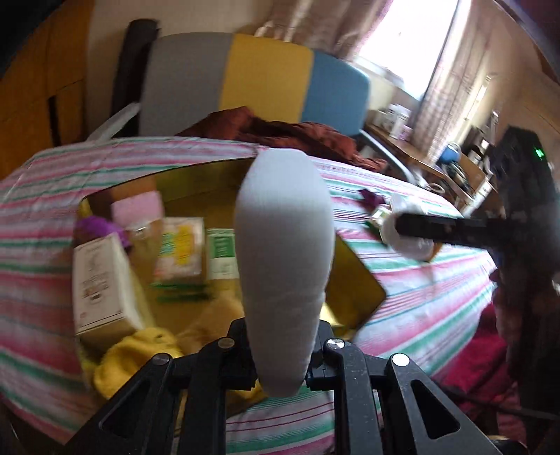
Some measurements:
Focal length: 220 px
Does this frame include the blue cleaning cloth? nope
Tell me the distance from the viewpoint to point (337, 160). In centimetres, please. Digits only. 60.0
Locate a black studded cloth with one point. can't see any black studded cloth
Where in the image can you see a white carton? (101, 279)
